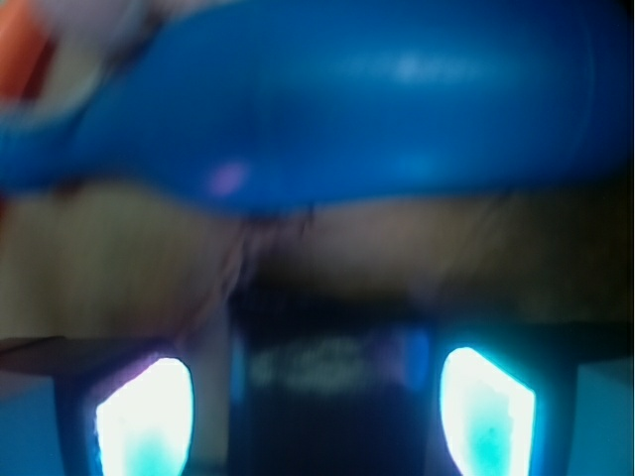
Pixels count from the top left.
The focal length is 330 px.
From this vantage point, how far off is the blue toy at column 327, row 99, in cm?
5 centimeters or so.

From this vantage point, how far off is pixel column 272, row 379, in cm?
9 centimeters or so.

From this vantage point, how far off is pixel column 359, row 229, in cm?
8 centimeters or so.

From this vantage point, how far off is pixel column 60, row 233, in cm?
8 centimeters or so.

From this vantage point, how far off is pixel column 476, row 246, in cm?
8 centimeters or so.

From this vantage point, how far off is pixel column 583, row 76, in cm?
4 centimeters or so.

